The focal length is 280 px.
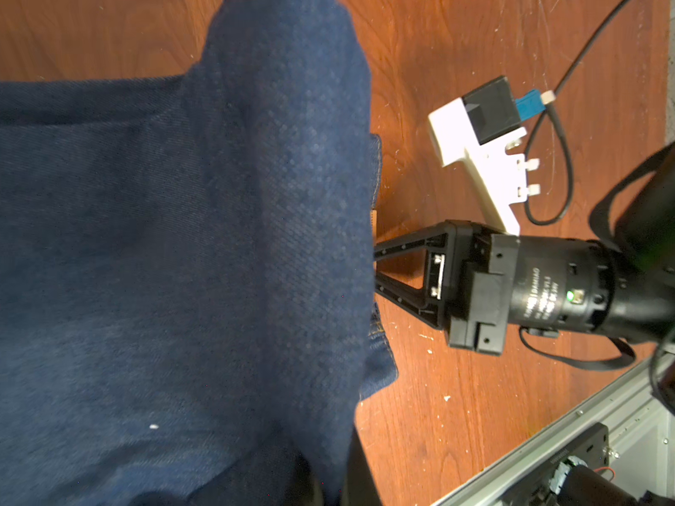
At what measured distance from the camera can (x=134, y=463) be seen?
145 millimetres

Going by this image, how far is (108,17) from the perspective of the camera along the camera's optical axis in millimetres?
156

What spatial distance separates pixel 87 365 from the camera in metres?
0.14

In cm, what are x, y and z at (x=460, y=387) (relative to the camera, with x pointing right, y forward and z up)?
(12.7, 29.3, -13.1)

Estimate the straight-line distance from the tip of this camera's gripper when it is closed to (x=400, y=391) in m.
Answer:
0.19

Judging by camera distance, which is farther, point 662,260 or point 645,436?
point 645,436

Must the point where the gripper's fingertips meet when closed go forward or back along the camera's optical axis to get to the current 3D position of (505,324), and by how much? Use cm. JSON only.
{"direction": "forward", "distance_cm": 6.6}

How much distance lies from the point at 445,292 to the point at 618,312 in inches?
3.55

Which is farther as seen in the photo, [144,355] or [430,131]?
[430,131]

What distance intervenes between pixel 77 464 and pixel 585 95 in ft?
1.80

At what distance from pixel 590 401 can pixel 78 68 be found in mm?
626

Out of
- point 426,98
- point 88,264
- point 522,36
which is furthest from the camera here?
point 522,36

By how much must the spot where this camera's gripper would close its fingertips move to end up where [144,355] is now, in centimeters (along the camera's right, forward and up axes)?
(-10.0, 5.5, 0.3)

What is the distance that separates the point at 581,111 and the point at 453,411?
1.172 ft

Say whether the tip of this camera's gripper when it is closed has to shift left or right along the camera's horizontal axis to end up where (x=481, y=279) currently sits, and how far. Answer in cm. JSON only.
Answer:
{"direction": "right", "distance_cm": 8.2}

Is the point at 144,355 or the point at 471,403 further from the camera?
the point at 471,403

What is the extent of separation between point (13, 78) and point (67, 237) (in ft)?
0.26

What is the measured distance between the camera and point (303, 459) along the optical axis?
0.07 metres

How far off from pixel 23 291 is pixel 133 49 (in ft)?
0.43

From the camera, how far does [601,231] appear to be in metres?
0.17

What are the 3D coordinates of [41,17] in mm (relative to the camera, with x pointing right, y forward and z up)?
(-151, 145, 113)

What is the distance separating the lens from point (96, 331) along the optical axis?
14.0 centimetres

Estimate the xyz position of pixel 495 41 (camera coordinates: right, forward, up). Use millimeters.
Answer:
(150, 280, 188)

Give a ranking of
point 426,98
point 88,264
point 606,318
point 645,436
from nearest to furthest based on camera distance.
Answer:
point 88,264
point 606,318
point 426,98
point 645,436

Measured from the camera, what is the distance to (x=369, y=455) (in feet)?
0.82

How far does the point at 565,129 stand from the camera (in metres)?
0.34

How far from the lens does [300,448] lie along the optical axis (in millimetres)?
72
